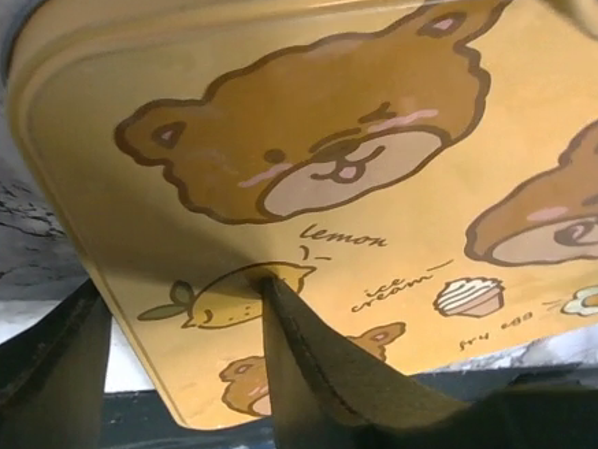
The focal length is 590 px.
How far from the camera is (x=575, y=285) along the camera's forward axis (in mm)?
197

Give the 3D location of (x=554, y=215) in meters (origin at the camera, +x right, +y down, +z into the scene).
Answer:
(0.062, -0.002, 0.155)

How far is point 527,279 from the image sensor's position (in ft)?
0.599

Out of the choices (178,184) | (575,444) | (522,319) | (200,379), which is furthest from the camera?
(522,319)

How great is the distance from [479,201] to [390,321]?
55 millimetres

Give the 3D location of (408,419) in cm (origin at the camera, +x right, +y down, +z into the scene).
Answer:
(1.2, 2.1, 6.7)

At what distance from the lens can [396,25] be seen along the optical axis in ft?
0.297

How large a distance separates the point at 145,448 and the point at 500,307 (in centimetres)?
15.0

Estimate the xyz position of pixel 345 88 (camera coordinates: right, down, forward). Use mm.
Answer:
(7, -22, 97)

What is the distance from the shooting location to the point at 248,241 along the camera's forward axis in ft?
0.410

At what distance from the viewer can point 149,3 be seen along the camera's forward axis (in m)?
0.080

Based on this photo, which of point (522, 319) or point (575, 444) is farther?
point (522, 319)

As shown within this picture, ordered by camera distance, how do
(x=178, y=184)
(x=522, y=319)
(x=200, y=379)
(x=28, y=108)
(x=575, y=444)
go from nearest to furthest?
(x=575, y=444)
(x=28, y=108)
(x=178, y=184)
(x=200, y=379)
(x=522, y=319)

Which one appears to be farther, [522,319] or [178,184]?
[522,319]

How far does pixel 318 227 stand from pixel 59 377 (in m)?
0.061

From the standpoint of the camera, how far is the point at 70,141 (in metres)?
0.089

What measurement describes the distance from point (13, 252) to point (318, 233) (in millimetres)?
66

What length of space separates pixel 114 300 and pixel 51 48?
0.067m

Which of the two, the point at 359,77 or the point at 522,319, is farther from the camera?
the point at 522,319

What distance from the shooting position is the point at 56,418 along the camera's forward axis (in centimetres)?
8.9

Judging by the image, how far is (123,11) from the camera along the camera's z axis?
79 mm

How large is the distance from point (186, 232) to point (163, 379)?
0.071 meters

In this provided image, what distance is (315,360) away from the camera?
0.092 m
